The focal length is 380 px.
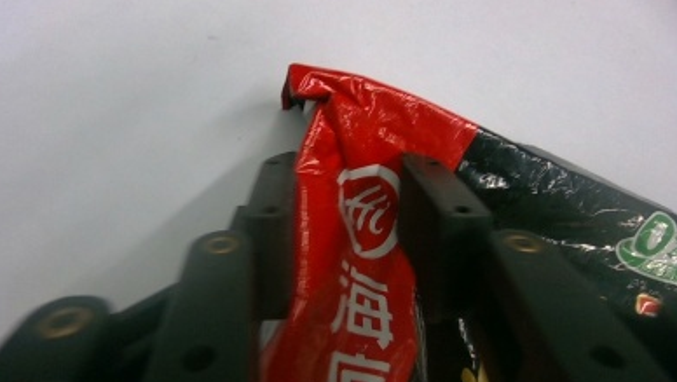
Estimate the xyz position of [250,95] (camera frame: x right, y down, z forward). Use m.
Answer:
(-0.027, -0.030, 0.117)

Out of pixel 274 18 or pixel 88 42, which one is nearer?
pixel 88 42

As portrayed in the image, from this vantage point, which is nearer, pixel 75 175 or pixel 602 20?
pixel 75 175

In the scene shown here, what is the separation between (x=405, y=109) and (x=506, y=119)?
0.07 meters

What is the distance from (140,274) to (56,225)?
0.02m

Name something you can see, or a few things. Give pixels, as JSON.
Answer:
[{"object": "crumpled red film", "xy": [348, 241]}]

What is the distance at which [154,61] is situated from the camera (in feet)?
0.36

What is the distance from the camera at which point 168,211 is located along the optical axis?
0.10 metres

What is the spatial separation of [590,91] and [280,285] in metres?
0.17

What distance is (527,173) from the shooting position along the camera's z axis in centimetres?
10.2

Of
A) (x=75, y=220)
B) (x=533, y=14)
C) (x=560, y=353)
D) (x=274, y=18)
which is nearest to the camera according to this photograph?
(x=560, y=353)

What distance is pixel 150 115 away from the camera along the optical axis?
0.10m

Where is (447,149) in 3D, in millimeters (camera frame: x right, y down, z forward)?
(28, -11, 100)

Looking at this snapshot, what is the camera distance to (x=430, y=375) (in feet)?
0.29

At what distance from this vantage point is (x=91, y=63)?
0.10 metres

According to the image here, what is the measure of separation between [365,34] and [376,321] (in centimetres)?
10.1

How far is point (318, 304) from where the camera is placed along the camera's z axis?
8.4 cm

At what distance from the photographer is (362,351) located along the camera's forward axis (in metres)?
0.08
